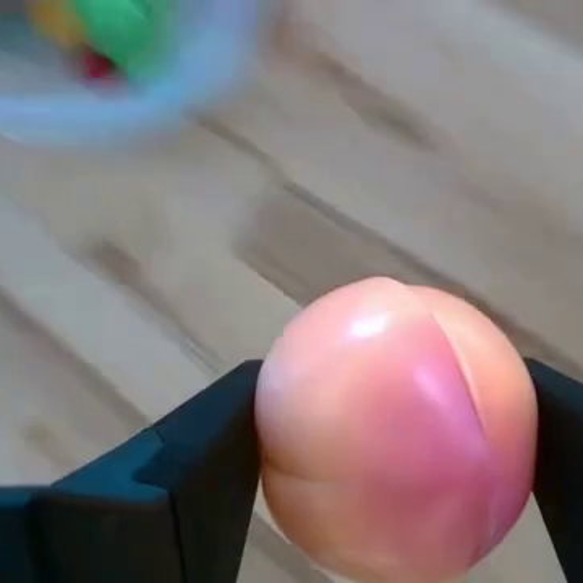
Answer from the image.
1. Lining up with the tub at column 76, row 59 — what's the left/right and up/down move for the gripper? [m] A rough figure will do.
left: 0.14, then up: 0.07
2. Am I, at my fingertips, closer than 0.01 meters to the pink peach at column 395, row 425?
No.
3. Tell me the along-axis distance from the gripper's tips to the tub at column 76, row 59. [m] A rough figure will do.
0.17
